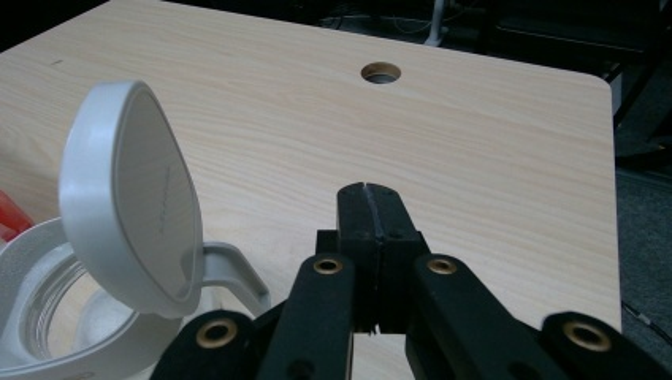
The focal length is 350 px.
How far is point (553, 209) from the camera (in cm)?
28.2
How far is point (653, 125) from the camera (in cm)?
118.8
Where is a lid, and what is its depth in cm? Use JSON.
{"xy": [127, 193], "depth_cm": 9.5}
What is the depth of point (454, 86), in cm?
39.7
